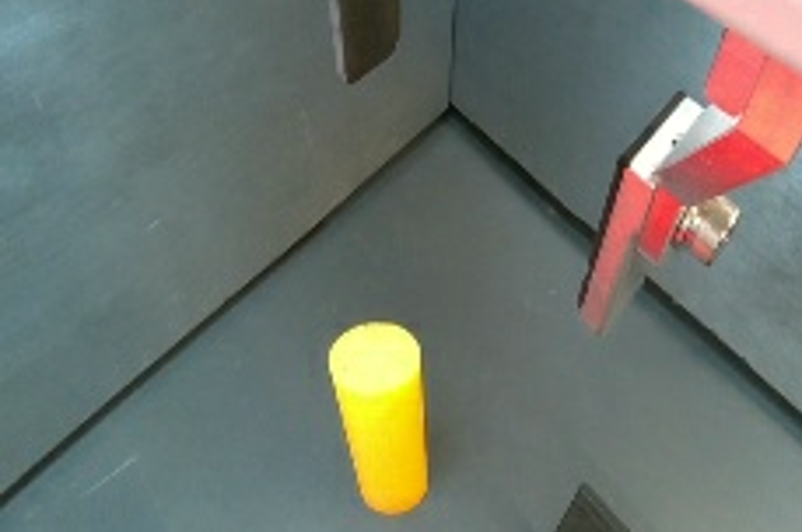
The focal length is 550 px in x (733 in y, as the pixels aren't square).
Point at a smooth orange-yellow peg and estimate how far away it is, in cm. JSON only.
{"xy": [376, 365], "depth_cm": 20.6}
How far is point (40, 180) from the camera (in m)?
0.280
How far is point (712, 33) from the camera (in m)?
0.304
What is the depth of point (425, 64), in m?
0.396
